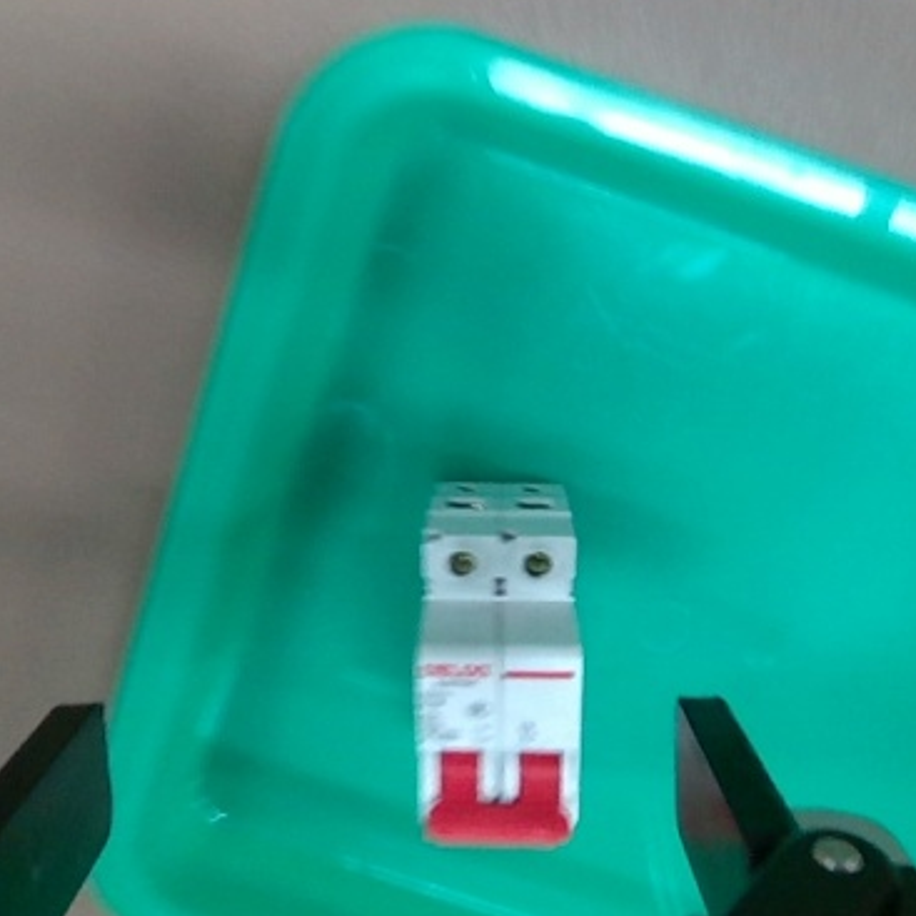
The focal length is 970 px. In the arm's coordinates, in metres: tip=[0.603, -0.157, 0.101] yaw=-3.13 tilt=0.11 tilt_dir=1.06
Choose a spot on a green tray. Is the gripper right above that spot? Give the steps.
Green tray: pixel (400, 213)
Where the gripper would land: (421, 562)
Offset right in the picture ≈ -0.006 m
Offset up in the picture ≈ 0.078 m
Picture right, in the arm's axes = (cos(yaw), sin(yaw)) = (cos(-3.13), sin(-3.13)) = (-1.000, -0.012)
Picture up, in the arm's axes = (-sin(yaw), cos(yaw)) = (0.012, -1.000)
Move = offset right × picture right + offset up × picture up = -0.006 × (-1.000, -0.012) + 0.078 × (0.012, -1.000) = (0.007, -0.078) m
New position = tip + move = (0.603, -0.157) + (0.007, -0.078) = (0.610, -0.235) m
Distance to move = √(0.007² + (-0.078)²) = 0.078 m
Lined up (within 0.02 m)? 0.078 ≥ 0.02, so no
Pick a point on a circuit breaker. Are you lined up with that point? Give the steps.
Circuit breaker: pixel (495, 665)
Where the gripper would land: (421, 562)
Offset right in the picture ≈ 0.018 m
Offset up in the picture ≈ -0.015 m
Picture right, in the arm's axes = (cos(yaw), sin(yaw)) = (cos(-3.13), sin(-3.13)) = (-1.000, -0.012)
Picture up, in the arm's axes = (-sin(yaw), cos(yaw)) = (0.012, -1.000)
Move = offset right × picture right + offset up × picture up = 0.018 × (-1.000, -0.012) + (-0.015) × (0.012, -1.000) = (-0.018, 0.015) m
New position = tip + move = (0.603, -0.157) + (-0.018, 0.015) = (0.585, -0.142) m
Distance to move = √((-0.018)² + 0.015²) = 0.023 m
Lined up (within 0.02 m)? 0.023 ≥ 0.02, so no
